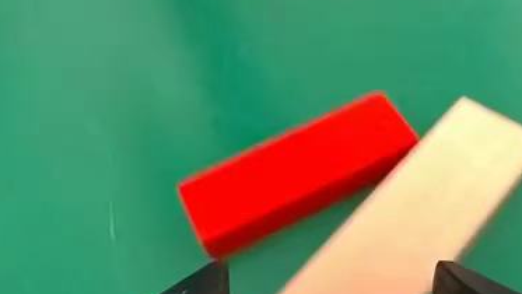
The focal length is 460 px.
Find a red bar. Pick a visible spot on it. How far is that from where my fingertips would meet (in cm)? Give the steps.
Where the fingertips would meet: pixel (331, 291), depth ≈ 11.0 cm
Red bar: pixel (293, 174), depth ≈ 14.2 cm
Ahead = object depth - fingertip depth = 14.2 - 11.0 = 3.2 cm
Right of the fingertips ≈ -0.9 cm
Down from the fingertips ≈ -3.1 cm
Straight-line distance = √(ahead² + right² + down²) = √(3.2² + (-0.9)² + (-3.1)²) = 4.5 cm
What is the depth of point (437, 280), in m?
0.10
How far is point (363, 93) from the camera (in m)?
0.17
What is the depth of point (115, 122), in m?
0.18
